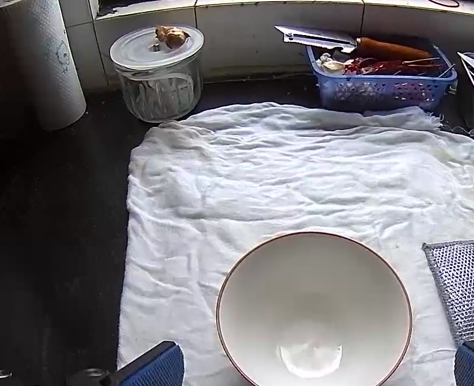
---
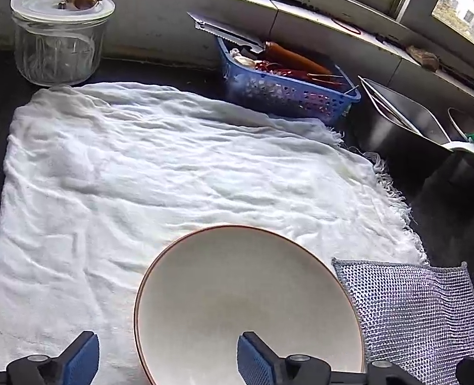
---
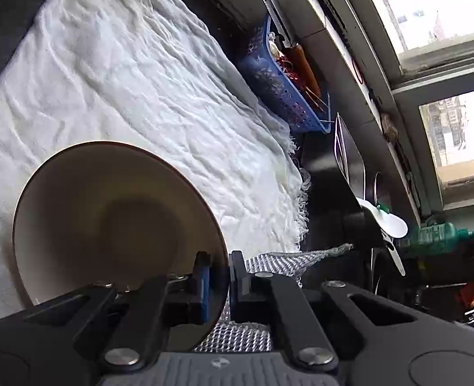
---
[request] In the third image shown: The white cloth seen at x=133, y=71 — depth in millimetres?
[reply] about 242 millimetres
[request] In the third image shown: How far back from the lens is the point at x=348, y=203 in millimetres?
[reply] about 495 millimetres
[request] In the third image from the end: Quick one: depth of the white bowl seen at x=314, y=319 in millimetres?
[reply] about 274 millimetres
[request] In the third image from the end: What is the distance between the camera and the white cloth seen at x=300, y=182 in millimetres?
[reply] about 390 millimetres
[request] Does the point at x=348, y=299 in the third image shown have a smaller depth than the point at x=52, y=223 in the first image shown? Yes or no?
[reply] yes
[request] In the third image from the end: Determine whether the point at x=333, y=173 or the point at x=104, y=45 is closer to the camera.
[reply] the point at x=333, y=173
